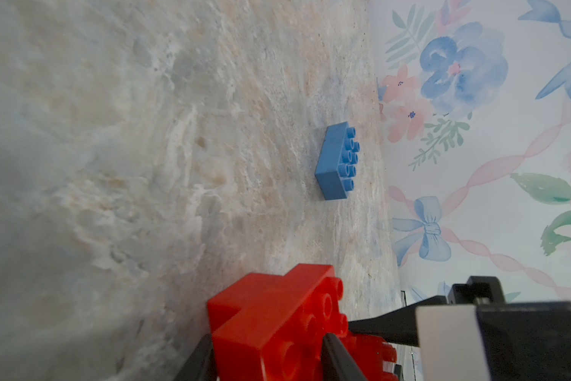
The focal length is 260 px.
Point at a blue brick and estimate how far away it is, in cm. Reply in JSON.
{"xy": [339, 159], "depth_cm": 20.9}
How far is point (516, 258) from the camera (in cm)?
49.7
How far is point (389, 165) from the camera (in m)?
0.557
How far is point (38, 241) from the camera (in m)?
0.062
